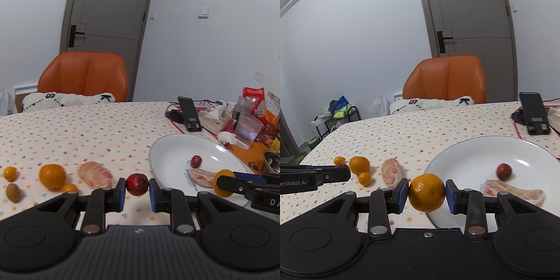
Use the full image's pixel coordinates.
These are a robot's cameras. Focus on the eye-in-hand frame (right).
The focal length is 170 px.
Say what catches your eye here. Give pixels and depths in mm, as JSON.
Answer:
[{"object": "white plate", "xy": [468, 156], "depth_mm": 271}, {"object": "small red fruit", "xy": [504, 171], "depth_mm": 216}, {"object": "padded orange chair", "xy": [445, 80], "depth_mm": 835}]

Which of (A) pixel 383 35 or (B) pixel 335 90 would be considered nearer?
(A) pixel 383 35

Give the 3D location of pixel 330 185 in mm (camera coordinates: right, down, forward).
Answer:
(-189, 95, 307)

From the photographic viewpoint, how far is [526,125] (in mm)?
323

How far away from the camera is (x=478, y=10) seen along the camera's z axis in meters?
1.203

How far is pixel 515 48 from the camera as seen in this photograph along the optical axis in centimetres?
132.3

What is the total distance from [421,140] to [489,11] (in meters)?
1.658

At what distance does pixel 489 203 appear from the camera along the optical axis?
0.084 meters

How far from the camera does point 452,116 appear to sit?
47.7cm

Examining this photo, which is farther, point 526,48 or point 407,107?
point 526,48

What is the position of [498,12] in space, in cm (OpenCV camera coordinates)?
(76.6, -129.8, 116.6)

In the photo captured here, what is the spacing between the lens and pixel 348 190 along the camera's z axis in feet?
0.935

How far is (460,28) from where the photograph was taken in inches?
53.13

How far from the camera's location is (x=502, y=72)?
149.5 cm

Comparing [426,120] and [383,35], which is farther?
[383,35]

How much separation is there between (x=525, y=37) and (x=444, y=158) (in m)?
1.517

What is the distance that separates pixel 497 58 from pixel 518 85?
36.6 cm

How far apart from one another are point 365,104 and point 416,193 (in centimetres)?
198.0
